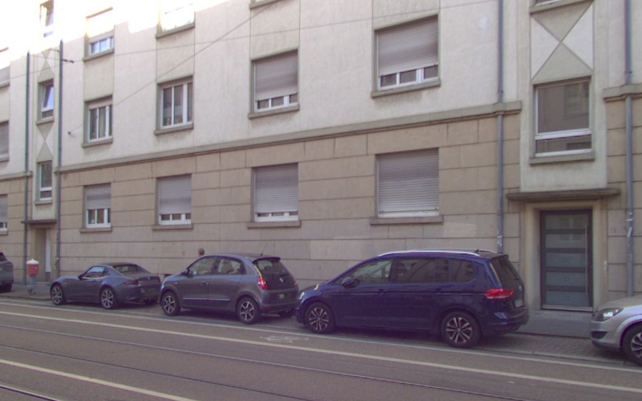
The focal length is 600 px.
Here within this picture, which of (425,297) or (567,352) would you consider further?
(425,297)

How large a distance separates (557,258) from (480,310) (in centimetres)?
464

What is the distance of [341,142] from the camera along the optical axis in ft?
54.4

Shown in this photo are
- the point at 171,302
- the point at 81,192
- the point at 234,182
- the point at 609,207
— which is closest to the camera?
the point at 609,207

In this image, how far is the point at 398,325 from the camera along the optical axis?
36.4 ft

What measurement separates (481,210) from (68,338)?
948 centimetres

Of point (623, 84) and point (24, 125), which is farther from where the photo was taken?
point (24, 125)

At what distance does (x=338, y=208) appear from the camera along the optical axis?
1648cm

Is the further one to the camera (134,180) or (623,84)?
(134,180)

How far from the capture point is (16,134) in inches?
992

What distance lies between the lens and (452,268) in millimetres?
10838

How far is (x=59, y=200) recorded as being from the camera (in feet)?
76.0

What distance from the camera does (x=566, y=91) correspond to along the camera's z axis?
53.7ft

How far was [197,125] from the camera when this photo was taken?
19438 mm

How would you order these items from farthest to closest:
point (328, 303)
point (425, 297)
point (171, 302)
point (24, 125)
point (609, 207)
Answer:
point (24, 125) → point (171, 302) → point (609, 207) → point (328, 303) → point (425, 297)

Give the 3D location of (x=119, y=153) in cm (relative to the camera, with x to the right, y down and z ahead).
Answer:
(-734, -171, 2145)

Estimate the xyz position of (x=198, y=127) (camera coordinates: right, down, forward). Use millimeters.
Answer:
(-3999, -2334, 19461)

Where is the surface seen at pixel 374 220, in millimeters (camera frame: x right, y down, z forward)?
(1347, 515, 15826)

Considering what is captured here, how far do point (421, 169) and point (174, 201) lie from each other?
8.73m

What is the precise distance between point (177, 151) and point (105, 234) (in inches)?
182

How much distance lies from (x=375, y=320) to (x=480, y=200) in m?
4.70

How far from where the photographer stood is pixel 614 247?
13.1 meters

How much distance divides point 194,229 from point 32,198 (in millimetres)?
9629
